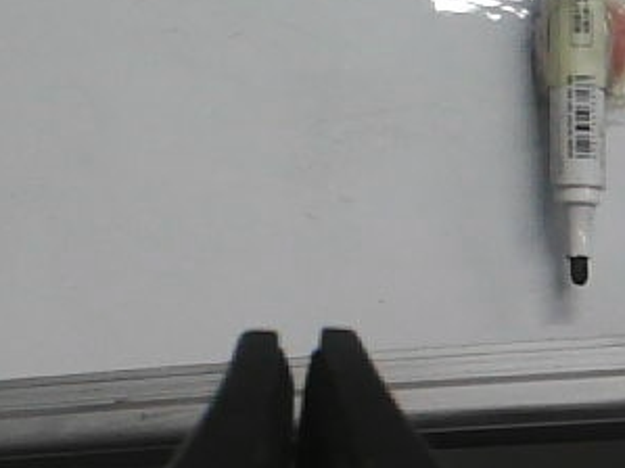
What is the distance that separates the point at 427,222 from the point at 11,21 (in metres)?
0.15

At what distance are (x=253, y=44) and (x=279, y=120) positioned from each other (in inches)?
1.05

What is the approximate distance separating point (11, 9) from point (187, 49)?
60 millimetres

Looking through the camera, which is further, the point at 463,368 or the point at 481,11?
the point at 481,11

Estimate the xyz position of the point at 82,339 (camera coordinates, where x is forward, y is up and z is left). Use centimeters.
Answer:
(30.6, -3.0, 6.7)

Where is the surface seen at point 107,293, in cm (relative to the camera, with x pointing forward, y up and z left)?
(30.9, -1.7, 6.1)

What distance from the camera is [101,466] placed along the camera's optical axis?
29.5cm

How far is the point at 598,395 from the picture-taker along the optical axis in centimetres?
29.1

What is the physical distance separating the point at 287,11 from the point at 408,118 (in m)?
0.05

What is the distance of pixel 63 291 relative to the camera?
12.19 inches

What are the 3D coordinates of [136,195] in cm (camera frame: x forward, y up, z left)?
(31.5, 1.2, 5.4)

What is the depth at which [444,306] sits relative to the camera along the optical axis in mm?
302

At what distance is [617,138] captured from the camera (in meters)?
0.31

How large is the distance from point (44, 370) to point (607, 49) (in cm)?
18.7

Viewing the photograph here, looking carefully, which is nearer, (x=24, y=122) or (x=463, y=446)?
(x=463, y=446)

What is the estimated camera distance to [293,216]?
12.21 inches

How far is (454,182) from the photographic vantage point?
30.9 centimetres

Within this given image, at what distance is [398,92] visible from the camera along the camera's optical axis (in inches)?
12.44

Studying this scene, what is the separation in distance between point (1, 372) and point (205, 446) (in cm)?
23.3

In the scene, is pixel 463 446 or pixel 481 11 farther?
pixel 481 11

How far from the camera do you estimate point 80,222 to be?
313 millimetres
